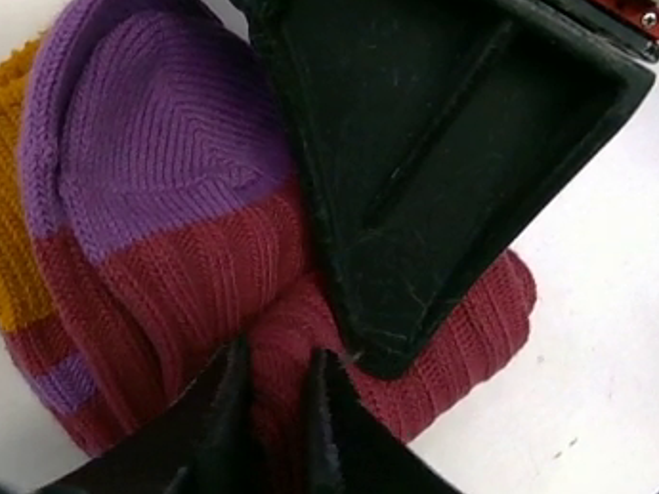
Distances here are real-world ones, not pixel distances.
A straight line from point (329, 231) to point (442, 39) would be 4.0 cm long.
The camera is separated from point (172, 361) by 13.7 cm.
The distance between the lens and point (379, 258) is 14.1 cm.
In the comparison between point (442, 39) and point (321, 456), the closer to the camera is point (321, 456).
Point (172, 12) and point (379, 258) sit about 6.1 cm from each other.
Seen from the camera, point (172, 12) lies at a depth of 14.3 cm.
